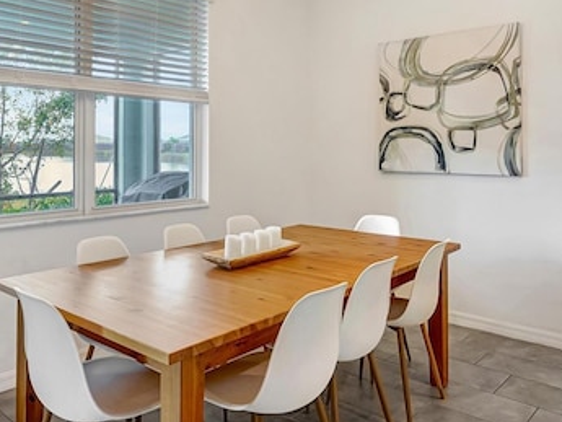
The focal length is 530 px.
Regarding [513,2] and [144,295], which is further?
[513,2]

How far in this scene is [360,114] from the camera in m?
4.25

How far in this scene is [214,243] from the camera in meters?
2.73

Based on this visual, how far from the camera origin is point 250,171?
4.03 metres

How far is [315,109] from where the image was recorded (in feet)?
14.8

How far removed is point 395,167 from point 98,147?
2.18 meters

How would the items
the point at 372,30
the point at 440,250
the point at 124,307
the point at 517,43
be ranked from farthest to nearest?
the point at 372,30 > the point at 517,43 > the point at 440,250 > the point at 124,307

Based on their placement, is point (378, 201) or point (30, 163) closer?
point (30, 163)

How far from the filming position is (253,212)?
408cm

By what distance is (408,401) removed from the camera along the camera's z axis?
7.79 feet

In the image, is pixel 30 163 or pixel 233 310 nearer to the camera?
pixel 233 310

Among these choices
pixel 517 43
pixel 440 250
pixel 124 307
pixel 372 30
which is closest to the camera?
pixel 124 307

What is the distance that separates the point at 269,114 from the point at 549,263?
7.24ft

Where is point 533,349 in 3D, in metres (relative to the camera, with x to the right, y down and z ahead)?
(1.56, 0.86, 3.45)

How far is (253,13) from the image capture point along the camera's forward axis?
3.99 meters

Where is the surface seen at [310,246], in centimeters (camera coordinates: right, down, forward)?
(14, 18, 269)

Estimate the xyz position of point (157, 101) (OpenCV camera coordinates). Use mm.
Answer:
(-825, -723, 3408)

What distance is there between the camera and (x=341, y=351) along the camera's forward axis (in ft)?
6.34

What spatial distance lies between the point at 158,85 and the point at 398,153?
72.8 inches

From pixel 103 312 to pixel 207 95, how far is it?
7.77 feet

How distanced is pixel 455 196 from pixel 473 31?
44.0 inches

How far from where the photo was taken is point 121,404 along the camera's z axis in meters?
1.60

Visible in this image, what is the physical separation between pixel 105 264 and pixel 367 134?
263 cm
